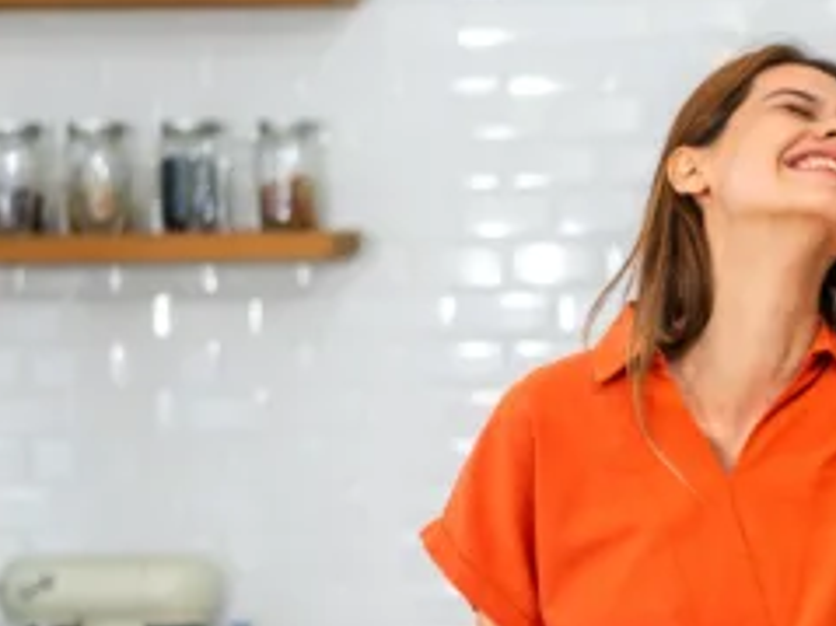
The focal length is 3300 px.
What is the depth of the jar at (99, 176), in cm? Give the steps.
Edges: (97, 118), (100, 234)
Physical size: about 17.4 cm
Apparent size = sqrt((100 - 97)^2 + (234 - 118)^2) = 116 px
Depth = focal length * physical size / apparent size = 3300 * 17.4 / 116 = 495.0 cm
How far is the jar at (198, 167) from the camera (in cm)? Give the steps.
Edges: (191, 120), (194, 231)
Physical size: about 16.8 cm
Apparent size = sqrt((194 - 191)^2 + (231 - 120)^2) = 111 px
Depth = focal length * physical size / apparent size = 3300 * 16.8 / 111 = 499.5 cm
